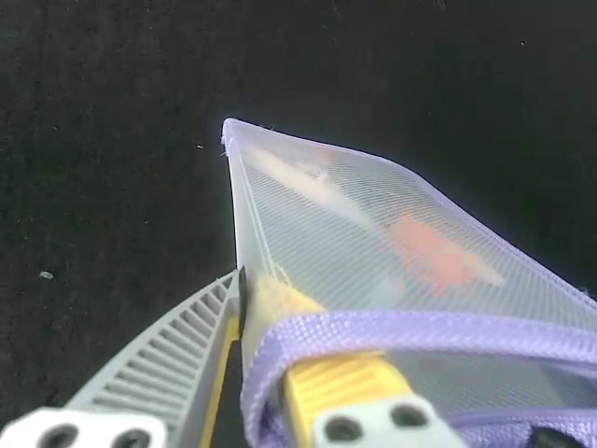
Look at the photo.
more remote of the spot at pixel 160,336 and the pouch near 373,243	the pouch near 373,243
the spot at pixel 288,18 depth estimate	28.5 centimeters
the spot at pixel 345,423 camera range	7.2 centimeters
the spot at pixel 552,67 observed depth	31.3 centimeters
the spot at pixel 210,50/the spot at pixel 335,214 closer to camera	the spot at pixel 335,214
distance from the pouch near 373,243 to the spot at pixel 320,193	4.2 centimeters
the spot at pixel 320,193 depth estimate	23.3 centimeters
